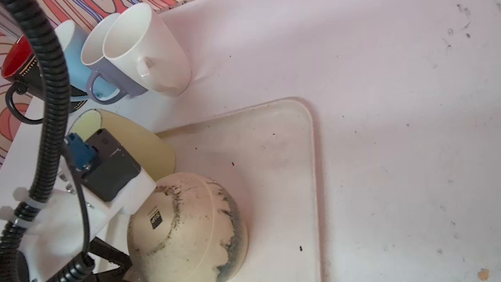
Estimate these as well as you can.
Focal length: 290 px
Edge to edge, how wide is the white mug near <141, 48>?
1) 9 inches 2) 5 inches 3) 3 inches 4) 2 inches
3
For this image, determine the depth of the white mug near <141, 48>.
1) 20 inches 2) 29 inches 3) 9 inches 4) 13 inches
4
